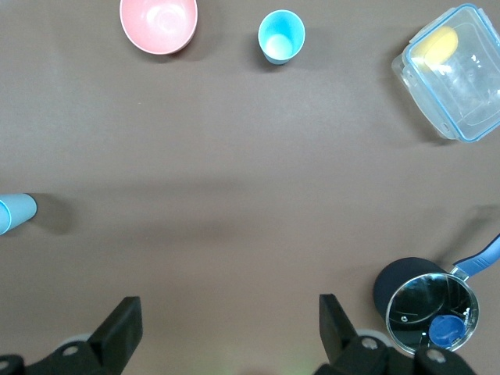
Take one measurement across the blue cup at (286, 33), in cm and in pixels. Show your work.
Real size ≈ 8.1 cm
Endpoints: (261, 46), (303, 25)
Apparent size = sqrt((303 - 261)^2 + (46 - 25)^2) = 47 px
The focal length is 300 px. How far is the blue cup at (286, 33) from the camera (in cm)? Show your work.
Distance = focal length * real size / apparent size = 300 * 8.1 / 47 = 51.7 cm
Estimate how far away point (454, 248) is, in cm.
62.3
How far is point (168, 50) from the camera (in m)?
0.543
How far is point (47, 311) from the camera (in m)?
0.672
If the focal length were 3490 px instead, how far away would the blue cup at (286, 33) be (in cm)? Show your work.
Distance = focal length * real size / apparent size = 3490 * 8.1 / 47 = 601.5 cm
